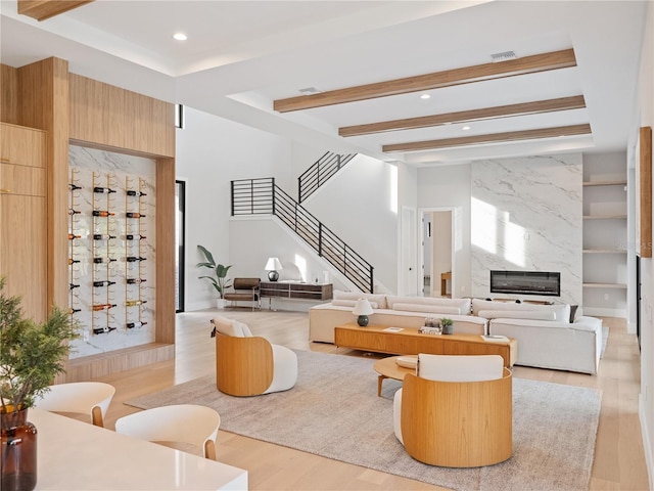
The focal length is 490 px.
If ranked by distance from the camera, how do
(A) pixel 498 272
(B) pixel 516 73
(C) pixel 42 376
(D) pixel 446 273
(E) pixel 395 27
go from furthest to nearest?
(D) pixel 446 273, (A) pixel 498 272, (B) pixel 516 73, (E) pixel 395 27, (C) pixel 42 376

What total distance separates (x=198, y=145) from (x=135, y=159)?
17.7 ft

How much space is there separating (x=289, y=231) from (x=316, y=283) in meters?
1.62

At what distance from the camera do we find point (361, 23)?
14.0 ft

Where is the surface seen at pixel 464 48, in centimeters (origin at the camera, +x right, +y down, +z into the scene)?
(128, -183, 459)

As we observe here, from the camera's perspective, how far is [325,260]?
11.4 m

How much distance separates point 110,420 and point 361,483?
7.54ft

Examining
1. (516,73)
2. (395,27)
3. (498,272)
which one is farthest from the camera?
(498,272)

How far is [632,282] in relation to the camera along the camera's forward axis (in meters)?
8.29

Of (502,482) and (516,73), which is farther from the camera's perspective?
(516,73)

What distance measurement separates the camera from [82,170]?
586cm

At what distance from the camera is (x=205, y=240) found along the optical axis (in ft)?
39.0

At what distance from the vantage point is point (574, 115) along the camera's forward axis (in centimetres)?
786

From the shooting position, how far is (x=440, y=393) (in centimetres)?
329

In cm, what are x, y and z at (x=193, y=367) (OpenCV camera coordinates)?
(-164, 150, 609)

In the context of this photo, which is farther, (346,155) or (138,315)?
(346,155)

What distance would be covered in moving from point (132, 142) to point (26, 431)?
5047mm

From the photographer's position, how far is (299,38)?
4.62 m

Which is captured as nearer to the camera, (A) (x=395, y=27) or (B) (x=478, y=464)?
(B) (x=478, y=464)

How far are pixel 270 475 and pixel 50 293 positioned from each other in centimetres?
314

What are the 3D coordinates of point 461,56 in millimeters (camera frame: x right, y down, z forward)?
(1449, -2033, 5332)

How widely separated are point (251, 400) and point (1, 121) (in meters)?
3.86

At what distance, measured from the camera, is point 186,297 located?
445 inches
